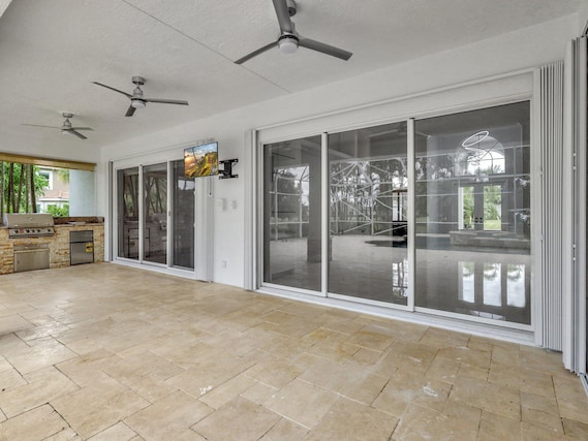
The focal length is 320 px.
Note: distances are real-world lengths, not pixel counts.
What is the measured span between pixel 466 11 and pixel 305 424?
346 cm

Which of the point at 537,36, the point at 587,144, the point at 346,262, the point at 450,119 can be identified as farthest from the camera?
the point at 346,262

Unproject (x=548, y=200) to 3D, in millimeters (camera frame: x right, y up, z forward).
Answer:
(2287, 176, 2855)

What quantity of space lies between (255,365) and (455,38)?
3611 millimetres

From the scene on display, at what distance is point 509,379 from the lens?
239cm

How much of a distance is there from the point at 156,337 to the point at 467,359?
2.89 m

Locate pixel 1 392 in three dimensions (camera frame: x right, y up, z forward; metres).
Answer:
(-2.00, -1.18, 2.21)

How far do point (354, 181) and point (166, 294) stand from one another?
128 inches

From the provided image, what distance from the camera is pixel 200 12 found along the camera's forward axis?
2773 mm

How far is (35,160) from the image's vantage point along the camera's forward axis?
280 inches

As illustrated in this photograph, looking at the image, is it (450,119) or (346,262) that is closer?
(450,119)

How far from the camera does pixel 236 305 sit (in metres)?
4.32

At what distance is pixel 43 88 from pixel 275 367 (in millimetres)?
4796

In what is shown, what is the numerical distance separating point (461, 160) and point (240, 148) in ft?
10.8

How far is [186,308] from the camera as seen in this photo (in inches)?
164

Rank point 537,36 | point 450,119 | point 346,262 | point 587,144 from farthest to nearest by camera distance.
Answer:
point 346,262
point 450,119
point 537,36
point 587,144

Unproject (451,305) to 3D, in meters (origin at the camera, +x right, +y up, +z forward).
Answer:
(1.76, -0.95, 3.57)

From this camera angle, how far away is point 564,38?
2835 millimetres

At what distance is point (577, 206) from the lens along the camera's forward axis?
95.6 inches

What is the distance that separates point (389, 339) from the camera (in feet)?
10.4

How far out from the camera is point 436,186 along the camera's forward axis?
11.7 ft

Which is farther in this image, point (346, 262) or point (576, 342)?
point (346, 262)
